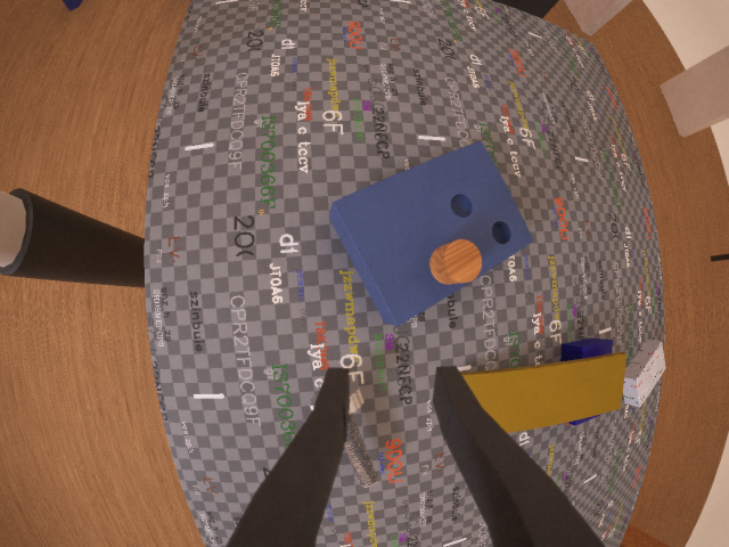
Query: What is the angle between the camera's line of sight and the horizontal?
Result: 79°.
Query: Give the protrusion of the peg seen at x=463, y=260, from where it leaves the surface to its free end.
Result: 2.4 cm.
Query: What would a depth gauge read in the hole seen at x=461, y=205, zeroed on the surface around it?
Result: 0.7 cm.
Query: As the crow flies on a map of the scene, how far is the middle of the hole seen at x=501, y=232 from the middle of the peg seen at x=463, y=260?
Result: 5.4 cm.
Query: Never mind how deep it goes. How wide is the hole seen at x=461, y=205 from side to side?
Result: 1.8 cm.
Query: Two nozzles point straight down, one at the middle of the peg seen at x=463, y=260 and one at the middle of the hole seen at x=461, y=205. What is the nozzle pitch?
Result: 4.6 cm.
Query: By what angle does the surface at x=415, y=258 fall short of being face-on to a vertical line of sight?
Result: 0°.
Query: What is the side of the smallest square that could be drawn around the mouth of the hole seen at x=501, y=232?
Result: 1.8 cm.
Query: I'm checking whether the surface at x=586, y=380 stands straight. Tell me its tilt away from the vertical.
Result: 76°.
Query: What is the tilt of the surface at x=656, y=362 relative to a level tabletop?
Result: 1°.
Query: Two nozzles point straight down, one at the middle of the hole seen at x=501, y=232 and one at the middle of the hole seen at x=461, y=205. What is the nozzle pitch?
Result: 3.9 cm.
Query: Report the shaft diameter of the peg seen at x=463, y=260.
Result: 2.7 cm.
